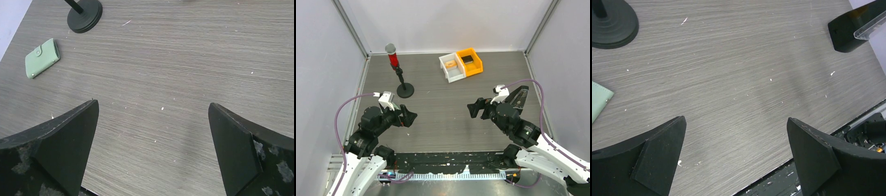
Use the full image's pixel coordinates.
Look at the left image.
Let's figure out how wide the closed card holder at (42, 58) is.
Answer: 0.11 meters
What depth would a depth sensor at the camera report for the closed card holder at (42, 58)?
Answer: 0.55 meters
